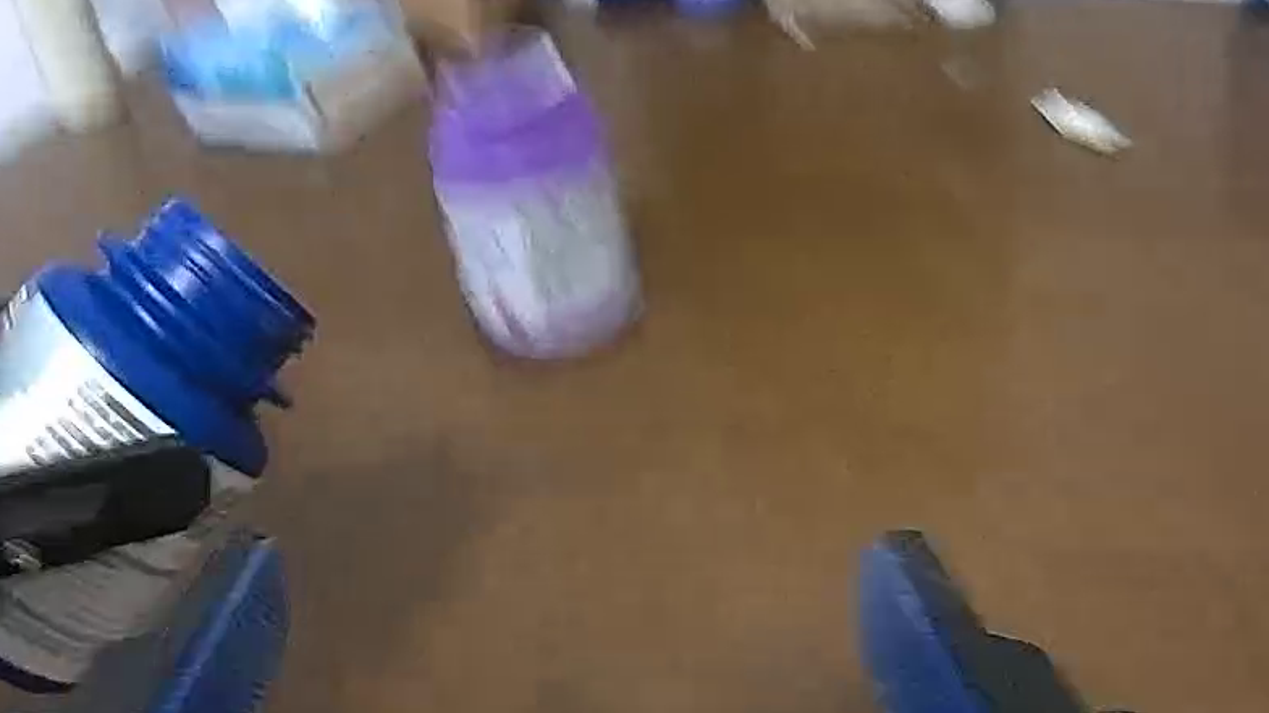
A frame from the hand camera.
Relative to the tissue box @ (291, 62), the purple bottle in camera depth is closer.
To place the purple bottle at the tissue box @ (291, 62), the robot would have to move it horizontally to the left in the image.
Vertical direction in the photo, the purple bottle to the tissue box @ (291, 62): up.
